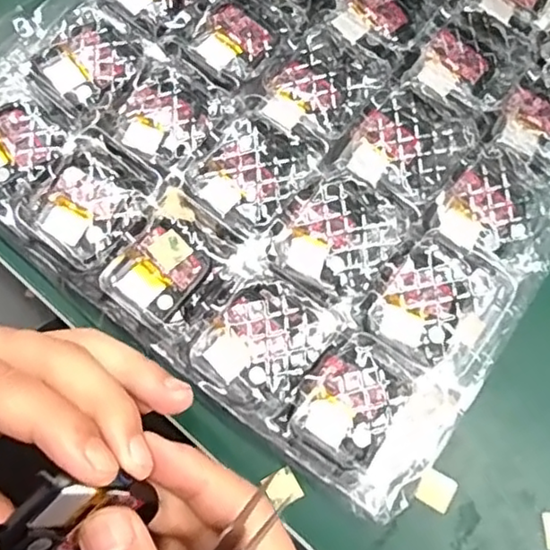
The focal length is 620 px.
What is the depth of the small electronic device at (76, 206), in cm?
28.6
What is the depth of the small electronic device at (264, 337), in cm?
26.7
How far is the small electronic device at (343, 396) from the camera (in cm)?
25.9
